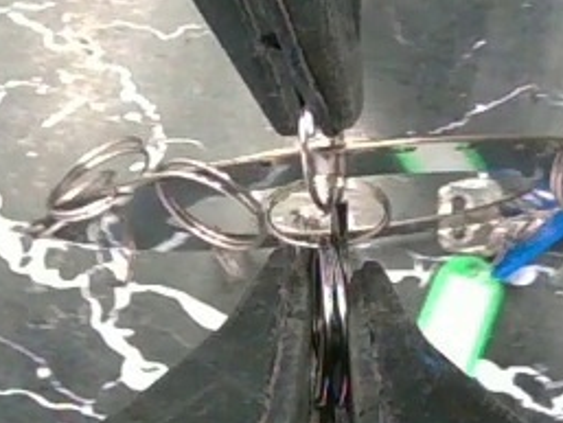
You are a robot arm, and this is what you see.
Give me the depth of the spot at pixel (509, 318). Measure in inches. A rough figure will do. About 12 inches
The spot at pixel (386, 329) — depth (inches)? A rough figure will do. About 4 inches
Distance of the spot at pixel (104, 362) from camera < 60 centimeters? Yes
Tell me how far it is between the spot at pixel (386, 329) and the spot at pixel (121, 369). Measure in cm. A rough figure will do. About 23 centimeters
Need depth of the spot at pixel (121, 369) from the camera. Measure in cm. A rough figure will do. About 32 centimeters
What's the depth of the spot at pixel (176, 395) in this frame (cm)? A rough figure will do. About 9 centimeters
